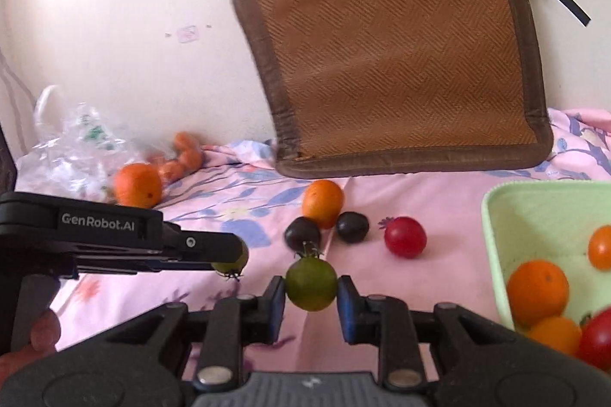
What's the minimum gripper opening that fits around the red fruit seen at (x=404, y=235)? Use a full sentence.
The red fruit seen at (x=404, y=235) is roughly 1.2 inches across.

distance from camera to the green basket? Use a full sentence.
In camera coordinates, the green basket has a depth of 6.7 inches.

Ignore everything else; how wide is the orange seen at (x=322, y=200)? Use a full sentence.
In reality, the orange seen at (x=322, y=200) is 1.3 inches wide.

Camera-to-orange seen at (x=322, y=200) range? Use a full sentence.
The distance from the camera to the orange seen at (x=322, y=200) comes out to 10.0 inches.

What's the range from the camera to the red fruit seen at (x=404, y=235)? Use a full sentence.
The distance between the lens and the red fruit seen at (x=404, y=235) is 8.3 inches.

